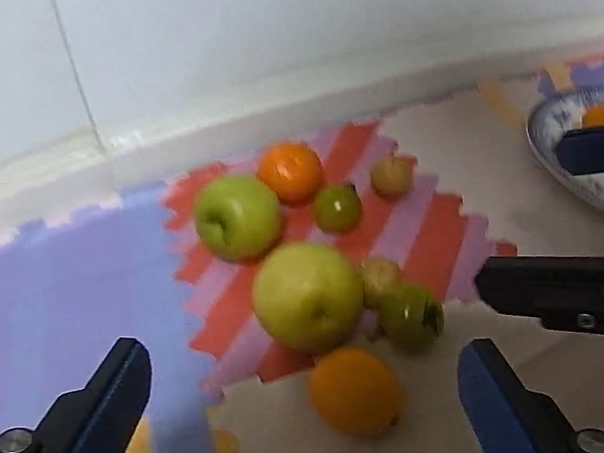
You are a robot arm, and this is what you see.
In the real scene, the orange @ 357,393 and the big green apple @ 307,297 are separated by 4.6cm, point to point.
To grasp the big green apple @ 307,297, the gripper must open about 5.0cm.
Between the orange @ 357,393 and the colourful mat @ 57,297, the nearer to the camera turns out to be the orange.
